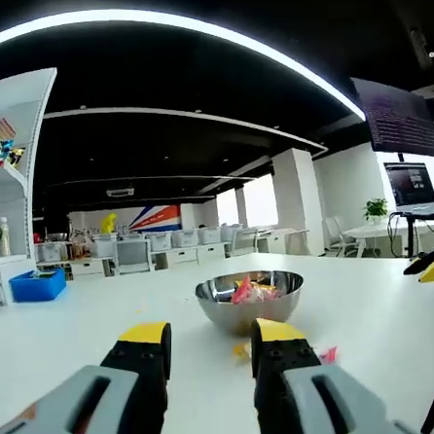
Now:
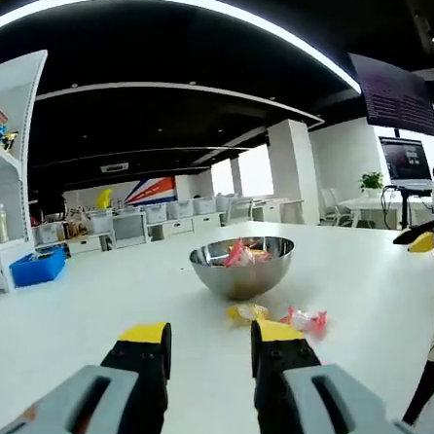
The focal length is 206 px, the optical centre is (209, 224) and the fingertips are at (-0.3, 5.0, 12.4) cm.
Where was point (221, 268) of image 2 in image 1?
[228, 304]
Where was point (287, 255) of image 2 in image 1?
[296, 291]
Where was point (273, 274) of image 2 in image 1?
[282, 311]
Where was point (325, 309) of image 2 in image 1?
[335, 345]
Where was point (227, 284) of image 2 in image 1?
[233, 320]
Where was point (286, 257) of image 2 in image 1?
[295, 293]
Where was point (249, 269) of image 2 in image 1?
[258, 306]
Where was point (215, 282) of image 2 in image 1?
[221, 318]
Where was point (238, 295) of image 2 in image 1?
[245, 331]
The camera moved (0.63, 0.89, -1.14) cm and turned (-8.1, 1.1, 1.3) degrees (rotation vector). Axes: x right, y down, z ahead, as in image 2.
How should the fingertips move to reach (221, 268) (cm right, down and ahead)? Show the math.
Same point in image 1: (228, 304)
Lens distortion: small
Without the rotation = (228, 304) rotated by (8.1, -1.1, -1.3) degrees = (225, 272)
Parallax in x = 225 - 221 = 4 px, too small to triangulate
Depth by eye ≈ 29.4 cm
Right of the camera = (x - centre x) · depth / focal length = (221 - 209) · 29.4 / 206 = 1.7 cm
Down from the camera = (y - centre y) · depth / focal length = (268 - 224) · 29.4 / 206 = 6.3 cm
Offset = (right, down, depth) - fingertips = (1.7, 6.3, 29.4) - (-0.3, 5.0, 12.4) = (2.0, 1.3, 17.0) cm
Is that point where the fingertips would close? no
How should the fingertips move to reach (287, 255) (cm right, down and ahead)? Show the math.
Same point in image 1: (296, 291)
Lens distortion: too large to triangulate
Depth by eye ≈ 30.6 cm
Right of the camera ≈ 12.3 cm
Down from the camera ≈ 4.9 cm
Offset = (right, down, depth) - fingertips = (12.3, 4.9, 30.6) - (-0.3, 5.0, 12.4) = (12.6, -0.1, 18.2) cm
Is that point where the fingertips would close? no
